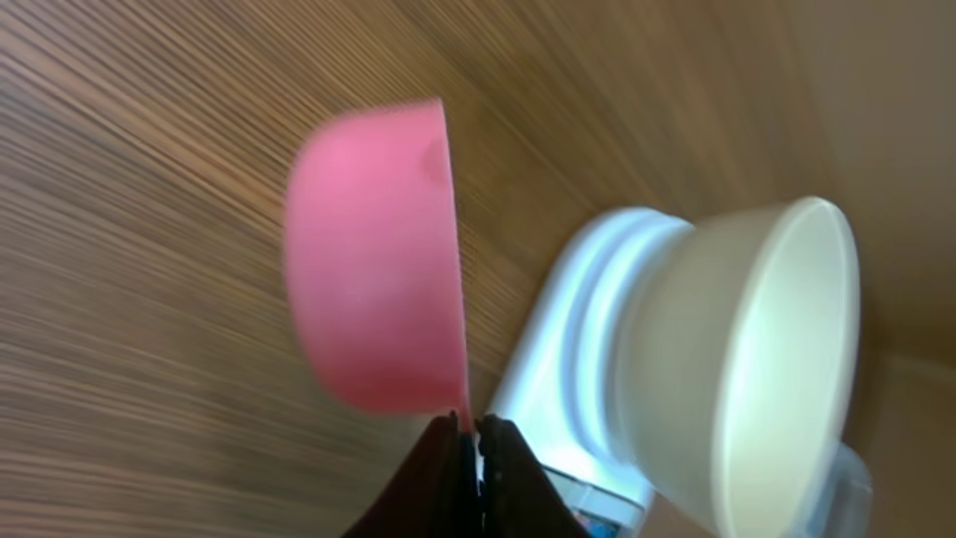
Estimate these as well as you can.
Relative to the gripper, the white bowl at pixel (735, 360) is on the right.
To be level with the white bowl, the gripper must still advance 7cm.
